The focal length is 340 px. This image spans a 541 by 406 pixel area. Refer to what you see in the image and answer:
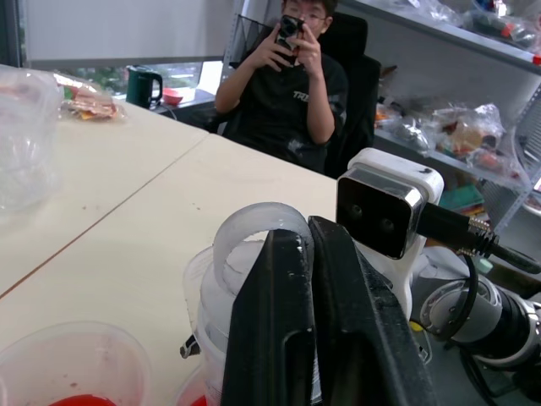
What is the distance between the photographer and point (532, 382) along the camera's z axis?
285 millimetres

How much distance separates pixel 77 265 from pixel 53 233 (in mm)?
51

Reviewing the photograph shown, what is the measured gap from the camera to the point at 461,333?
0.841ft

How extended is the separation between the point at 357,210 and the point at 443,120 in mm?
1481

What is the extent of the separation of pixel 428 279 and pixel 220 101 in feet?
3.347

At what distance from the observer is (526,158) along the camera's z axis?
55.32 inches

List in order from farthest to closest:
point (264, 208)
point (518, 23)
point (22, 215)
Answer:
point (518, 23) → point (22, 215) → point (264, 208)

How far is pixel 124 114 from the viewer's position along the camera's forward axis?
62.1cm

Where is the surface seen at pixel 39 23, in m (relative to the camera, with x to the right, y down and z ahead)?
(-0.576, -0.456, 0.844)

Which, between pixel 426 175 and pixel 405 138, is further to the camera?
pixel 405 138

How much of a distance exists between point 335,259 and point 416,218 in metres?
0.094

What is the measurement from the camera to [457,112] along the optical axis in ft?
4.600

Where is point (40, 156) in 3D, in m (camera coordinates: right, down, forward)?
(-0.280, -0.058, 0.412)

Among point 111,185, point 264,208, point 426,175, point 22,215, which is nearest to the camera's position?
point 264,208

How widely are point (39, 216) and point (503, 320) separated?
440 mm

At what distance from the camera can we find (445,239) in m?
0.147

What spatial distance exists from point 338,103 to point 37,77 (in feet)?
3.037

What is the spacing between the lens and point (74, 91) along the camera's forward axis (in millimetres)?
581

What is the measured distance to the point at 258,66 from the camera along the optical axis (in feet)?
3.309

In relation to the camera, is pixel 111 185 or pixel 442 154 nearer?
pixel 111 185

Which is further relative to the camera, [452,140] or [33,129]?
[452,140]

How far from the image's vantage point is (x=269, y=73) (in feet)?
3.559

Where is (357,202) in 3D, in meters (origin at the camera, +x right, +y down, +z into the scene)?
(0.044, 0.000, 0.162)
